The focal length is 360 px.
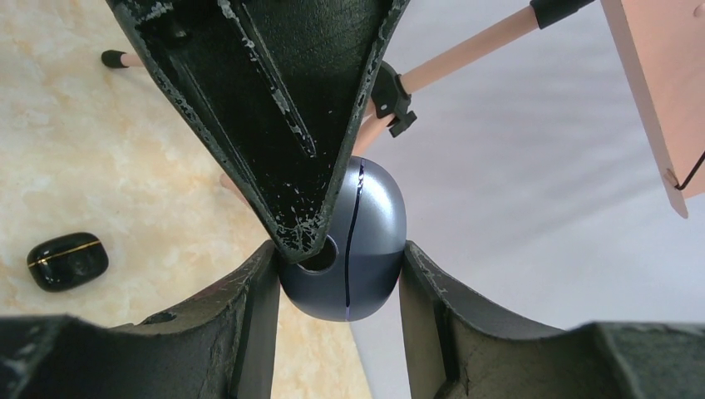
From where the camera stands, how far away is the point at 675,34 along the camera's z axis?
9.20 inches

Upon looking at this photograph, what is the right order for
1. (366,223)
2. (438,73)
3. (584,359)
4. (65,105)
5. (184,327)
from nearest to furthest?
(584,359) < (184,327) < (366,223) < (438,73) < (65,105)

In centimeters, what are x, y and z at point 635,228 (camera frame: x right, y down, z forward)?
(34.9, 3.2, 43.8)

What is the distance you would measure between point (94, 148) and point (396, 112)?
0.307 m

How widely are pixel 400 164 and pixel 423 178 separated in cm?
4.5

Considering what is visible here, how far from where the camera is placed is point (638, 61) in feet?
0.779

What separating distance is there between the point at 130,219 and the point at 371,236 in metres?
0.344

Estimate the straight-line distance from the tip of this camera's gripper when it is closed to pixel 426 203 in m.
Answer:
0.427

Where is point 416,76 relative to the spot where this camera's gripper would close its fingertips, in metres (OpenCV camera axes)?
(0.063, -0.136, 0.180)

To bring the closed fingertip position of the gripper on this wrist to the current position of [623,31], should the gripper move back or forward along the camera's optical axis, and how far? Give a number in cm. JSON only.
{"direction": "forward", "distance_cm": 8.5}

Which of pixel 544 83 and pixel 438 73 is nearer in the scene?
pixel 438 73

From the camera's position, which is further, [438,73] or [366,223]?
[438,73]

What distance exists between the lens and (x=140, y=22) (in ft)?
0.256

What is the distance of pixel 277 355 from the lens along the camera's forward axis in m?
0.475

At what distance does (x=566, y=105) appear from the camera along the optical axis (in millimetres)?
464

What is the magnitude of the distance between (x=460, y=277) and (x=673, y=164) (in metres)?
0.316

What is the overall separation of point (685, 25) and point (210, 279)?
481 mm

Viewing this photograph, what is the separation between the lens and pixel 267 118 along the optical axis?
0.311 ft

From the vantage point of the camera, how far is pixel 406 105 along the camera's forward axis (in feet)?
1.119

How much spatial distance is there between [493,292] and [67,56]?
0.596 metres

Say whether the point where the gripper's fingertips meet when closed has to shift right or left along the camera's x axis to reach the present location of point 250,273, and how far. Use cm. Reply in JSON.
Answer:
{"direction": "left", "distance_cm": 2.6}

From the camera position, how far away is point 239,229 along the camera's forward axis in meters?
0.493

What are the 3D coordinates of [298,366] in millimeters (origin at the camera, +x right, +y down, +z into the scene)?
(-75, 230, 499)

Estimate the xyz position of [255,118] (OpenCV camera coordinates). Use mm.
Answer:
(-26, -22, 95)

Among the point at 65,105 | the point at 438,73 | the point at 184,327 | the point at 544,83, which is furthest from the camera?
the point at 544,83

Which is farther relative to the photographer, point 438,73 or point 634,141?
point 634,141

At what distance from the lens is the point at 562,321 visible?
1.572ft
